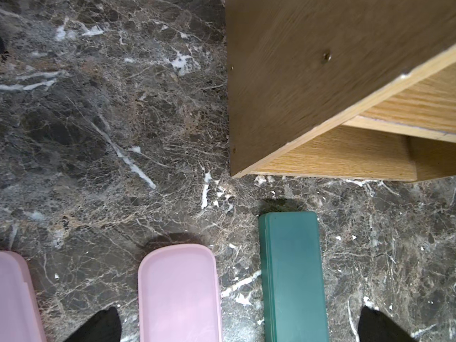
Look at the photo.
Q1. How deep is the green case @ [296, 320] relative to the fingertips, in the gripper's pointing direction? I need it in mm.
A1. To be level with the green case @ [296, 320], the gripper must still advance 106 millimeters.

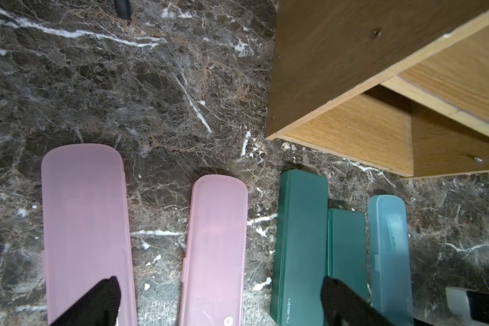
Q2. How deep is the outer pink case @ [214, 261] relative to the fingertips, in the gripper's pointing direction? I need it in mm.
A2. To be level with the outer pink case @ [214, 261], the gripper must still advance 110 millimeters.

